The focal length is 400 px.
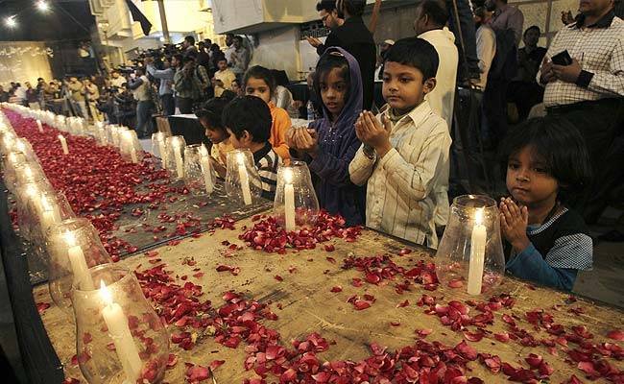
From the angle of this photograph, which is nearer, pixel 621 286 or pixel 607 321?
pixel 607 321

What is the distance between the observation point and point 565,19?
444cm

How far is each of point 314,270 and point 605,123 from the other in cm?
276

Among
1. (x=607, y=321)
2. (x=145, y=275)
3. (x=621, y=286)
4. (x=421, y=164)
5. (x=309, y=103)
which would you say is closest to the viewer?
(x=607, y=321)

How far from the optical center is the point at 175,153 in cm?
233

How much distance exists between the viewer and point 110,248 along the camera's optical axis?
1501 mm

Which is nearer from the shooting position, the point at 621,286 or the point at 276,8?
the point at 621,286

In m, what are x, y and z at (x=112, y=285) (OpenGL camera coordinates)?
(-0.35, -0.17, -0.71)

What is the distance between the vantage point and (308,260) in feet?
4.17

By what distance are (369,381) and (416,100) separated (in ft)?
4.55

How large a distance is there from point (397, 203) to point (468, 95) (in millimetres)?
2794

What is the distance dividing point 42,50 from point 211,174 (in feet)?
84.2

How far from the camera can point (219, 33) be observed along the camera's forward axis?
31.8 feet

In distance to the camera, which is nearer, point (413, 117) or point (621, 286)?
point (413, 117)

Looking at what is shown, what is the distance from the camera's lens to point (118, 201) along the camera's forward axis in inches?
81.0

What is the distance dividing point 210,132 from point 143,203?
1.04m

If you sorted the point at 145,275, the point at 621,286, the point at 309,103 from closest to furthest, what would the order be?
the point at 145,275
the point at 621,286
the point at 309,103

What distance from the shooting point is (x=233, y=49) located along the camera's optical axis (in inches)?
341

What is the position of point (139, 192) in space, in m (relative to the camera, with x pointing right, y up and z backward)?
(-0.96, 0.00, -2.23)

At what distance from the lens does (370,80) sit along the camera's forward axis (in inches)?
133

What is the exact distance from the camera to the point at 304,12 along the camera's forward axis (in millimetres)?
8156

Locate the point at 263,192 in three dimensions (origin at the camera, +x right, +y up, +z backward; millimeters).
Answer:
(-252, -2, -2080)

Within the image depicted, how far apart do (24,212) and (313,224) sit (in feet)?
3.68
